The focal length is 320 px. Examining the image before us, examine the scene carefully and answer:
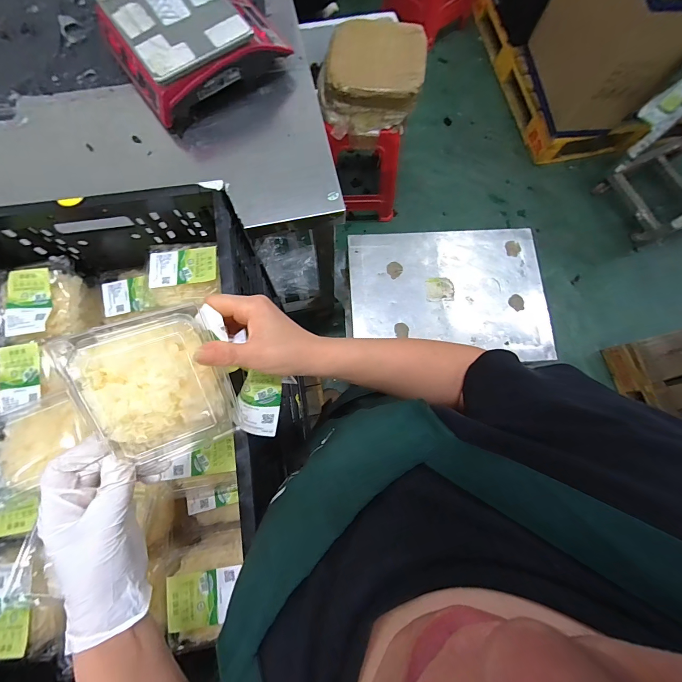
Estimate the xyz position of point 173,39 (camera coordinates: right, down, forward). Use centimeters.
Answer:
(-32.3, -58.2, 62.7)

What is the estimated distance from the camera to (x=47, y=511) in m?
0.26

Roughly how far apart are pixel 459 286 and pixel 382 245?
0.24m

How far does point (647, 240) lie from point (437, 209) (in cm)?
104.9

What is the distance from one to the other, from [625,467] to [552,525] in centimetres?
4.8

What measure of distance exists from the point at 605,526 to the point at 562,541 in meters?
0.02

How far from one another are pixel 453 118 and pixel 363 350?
184.4 centimetres

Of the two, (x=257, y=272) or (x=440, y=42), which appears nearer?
(x=257, y=272)

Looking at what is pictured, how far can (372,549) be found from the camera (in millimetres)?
205

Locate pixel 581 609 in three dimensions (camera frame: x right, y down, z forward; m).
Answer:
(0.111, 0.124, 0.150)

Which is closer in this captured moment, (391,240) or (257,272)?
(257,272)

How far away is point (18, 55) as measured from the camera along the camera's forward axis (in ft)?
2.41

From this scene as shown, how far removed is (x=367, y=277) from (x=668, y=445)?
785 millimetres

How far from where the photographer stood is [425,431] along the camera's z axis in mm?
258

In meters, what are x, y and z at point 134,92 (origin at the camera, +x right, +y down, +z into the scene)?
(-0.466, -0.559, 0.731)

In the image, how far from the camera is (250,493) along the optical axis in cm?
35.5

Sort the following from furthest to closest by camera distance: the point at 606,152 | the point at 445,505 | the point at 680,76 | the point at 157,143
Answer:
the point at 606,152, the point at 680,76, the point at 157,143, the point at 445,505

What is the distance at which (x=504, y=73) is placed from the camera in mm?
1610

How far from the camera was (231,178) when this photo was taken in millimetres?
709

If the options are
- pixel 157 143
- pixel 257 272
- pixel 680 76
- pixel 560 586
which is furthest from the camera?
pixel 680 76

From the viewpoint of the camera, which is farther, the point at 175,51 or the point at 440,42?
the point at 440,42

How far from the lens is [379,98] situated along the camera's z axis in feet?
3.35

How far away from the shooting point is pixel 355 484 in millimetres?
252
